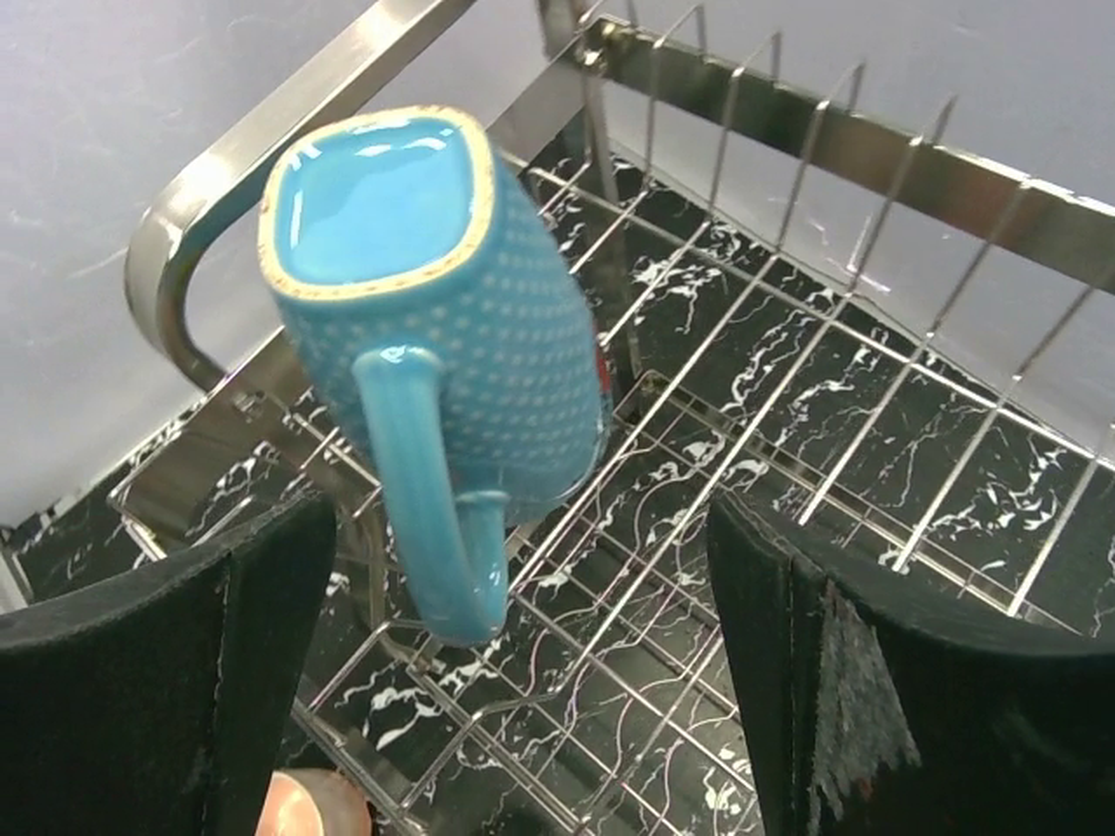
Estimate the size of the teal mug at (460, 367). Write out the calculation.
Real size ≈ 11.5 cm
Edge pixels: (345, 123), (532, 520)
Apparent size = √((532 − 345)² + (520 − 123)²) = 439 px
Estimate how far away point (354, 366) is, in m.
0.138
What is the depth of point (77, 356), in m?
0.603
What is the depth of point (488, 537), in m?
0.179
